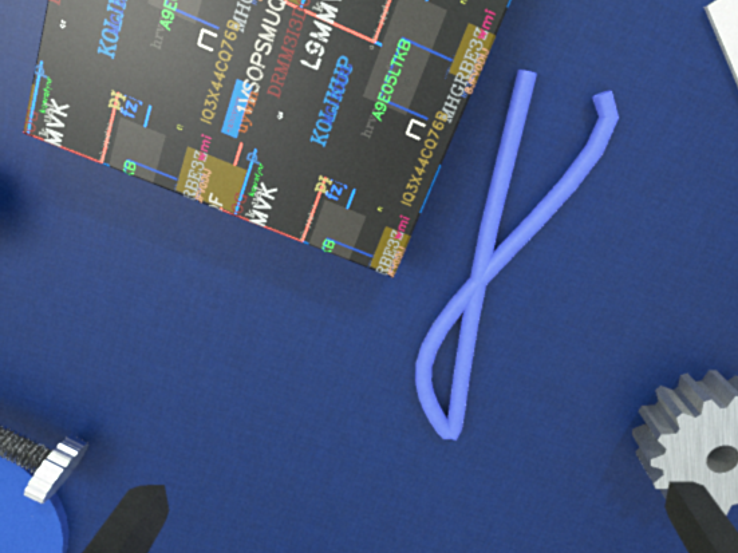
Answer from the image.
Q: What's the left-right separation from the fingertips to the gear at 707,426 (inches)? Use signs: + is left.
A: -4.1
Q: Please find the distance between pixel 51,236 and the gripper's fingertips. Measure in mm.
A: 171
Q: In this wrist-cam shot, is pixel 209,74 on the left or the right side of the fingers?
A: left
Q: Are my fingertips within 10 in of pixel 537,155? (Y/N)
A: Y
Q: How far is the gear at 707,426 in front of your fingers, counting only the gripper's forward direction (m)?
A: 0.089
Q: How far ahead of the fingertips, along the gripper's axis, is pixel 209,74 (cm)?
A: 9.0
